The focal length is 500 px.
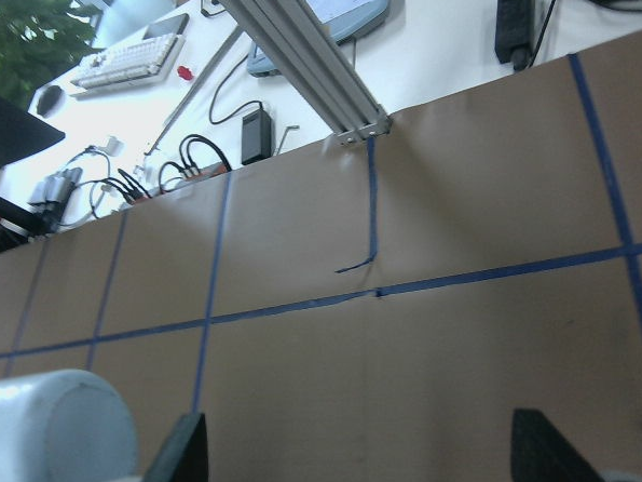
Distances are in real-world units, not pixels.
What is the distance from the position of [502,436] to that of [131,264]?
616 millimetres

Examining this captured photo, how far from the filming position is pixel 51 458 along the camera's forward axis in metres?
0.178

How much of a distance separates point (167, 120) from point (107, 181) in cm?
17.6

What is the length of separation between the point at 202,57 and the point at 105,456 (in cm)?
106.3

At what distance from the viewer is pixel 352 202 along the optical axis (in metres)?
0.613

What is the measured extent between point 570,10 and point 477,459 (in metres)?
0.571

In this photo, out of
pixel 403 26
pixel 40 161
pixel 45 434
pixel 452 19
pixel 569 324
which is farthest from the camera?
pixel 40 161

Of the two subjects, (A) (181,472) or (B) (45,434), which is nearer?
(A) (181,472)

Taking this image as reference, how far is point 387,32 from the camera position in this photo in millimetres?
826

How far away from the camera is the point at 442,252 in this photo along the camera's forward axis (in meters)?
0.520

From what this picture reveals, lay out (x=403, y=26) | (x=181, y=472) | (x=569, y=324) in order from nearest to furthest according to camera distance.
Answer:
(x=181, y=472) < (x=569, y=324) < (x=403, y=26)

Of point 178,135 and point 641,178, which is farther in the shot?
point 178,135

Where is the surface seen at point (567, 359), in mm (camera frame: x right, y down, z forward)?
(205, 99, 418)

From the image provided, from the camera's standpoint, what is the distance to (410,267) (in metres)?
0.533

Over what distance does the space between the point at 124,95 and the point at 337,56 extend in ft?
2.953

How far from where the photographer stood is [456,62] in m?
0.720

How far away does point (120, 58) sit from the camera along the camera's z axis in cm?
130.2

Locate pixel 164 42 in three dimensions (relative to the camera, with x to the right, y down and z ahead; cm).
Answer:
(-37.5, -47.5, 120.3)

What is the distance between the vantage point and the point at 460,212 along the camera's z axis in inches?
20.85

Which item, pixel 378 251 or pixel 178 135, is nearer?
pixel 378 251

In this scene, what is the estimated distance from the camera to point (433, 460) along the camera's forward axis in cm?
44.2

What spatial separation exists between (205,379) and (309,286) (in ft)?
0.582

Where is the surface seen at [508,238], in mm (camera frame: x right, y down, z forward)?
(183, -3, 490)
